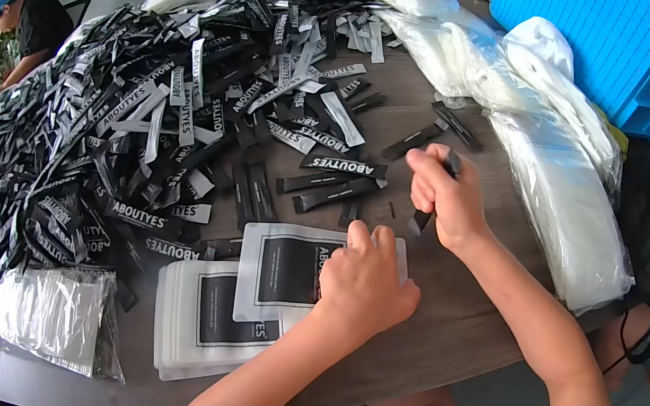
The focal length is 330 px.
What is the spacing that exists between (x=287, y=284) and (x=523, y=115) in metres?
0.376

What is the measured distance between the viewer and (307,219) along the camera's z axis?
1.335ft

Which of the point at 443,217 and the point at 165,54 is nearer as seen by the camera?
the point at 443,217

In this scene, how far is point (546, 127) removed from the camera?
372 millimetres

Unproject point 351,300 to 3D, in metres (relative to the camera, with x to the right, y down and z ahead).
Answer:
(0.022, 0.083, 0.271)

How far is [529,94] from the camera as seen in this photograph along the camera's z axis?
0.402m

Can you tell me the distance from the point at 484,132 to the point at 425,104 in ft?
0.368

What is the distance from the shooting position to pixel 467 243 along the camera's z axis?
281mm

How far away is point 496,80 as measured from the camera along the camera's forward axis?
425 millimetres

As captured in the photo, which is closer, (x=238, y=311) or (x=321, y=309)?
(x=321, y=309)

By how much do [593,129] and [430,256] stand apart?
326mm

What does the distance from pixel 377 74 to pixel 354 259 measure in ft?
1.357

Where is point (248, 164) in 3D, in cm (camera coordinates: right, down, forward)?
(-11.2, -5.7, 46.5)

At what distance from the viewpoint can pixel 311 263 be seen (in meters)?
0.366

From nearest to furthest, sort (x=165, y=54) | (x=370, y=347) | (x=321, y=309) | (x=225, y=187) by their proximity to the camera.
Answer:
(x=321, y=309) → (x=370, y=347) → (x=225, y=187) → (x=165, y=54)

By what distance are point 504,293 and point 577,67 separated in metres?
0.590

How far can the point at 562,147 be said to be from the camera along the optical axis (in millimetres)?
358

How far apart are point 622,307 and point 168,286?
615mm

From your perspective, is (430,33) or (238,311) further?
(430,33)

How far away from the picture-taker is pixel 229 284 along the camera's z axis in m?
0.359

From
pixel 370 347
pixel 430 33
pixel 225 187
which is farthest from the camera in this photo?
pixel 430 33

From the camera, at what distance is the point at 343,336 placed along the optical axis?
0.833ft

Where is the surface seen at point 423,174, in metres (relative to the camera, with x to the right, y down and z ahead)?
(0.089, -0.027, 0.287)
